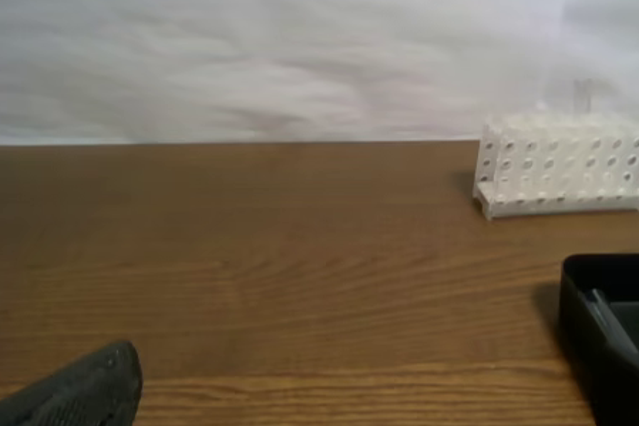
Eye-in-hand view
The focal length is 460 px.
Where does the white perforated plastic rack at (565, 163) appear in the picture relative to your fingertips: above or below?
above
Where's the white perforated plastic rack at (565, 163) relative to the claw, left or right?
right
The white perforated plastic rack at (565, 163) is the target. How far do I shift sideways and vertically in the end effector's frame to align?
right 0.188m, down 0.093m
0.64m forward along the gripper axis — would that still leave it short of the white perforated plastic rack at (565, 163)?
nope
